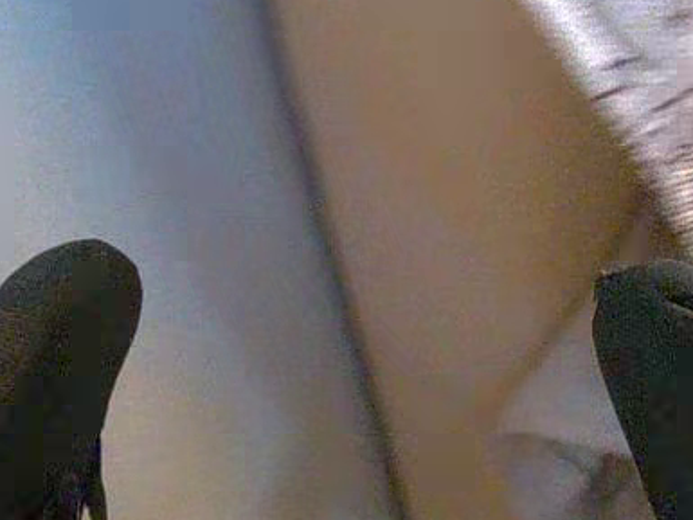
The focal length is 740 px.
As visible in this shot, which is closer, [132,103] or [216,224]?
[132,103]

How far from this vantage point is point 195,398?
37.2 centimetres

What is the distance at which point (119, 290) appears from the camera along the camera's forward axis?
93mm

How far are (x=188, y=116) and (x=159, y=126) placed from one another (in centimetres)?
1.5

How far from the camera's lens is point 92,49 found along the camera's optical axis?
263mm

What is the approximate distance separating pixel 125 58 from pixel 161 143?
0.039 meters

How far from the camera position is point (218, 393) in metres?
0.386

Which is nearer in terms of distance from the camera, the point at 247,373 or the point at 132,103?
the point at 132,103

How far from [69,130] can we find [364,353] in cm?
28.1

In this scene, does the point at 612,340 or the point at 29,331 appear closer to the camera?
the point at 29,331

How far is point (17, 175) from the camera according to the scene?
10.08 inches

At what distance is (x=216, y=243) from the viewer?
346 millimetres

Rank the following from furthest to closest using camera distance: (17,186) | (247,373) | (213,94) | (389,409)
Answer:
1. (389,409)
2. (247,373)
3. (213,94)
4. (17,186)

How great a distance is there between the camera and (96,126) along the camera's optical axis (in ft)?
0.900

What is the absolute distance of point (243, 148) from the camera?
339 mm

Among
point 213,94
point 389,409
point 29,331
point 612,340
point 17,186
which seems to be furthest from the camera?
point 389,409

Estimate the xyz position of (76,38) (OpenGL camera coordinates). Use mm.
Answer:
(-97, 79, -256)

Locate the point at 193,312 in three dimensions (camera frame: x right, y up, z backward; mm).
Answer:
(-74, -25, -349)

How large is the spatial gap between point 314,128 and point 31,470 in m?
0.313

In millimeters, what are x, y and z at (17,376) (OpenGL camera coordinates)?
(-31, -11, -67)

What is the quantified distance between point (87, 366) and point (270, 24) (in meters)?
0.271

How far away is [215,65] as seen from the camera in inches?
12.15

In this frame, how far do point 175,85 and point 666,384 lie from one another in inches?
9.89
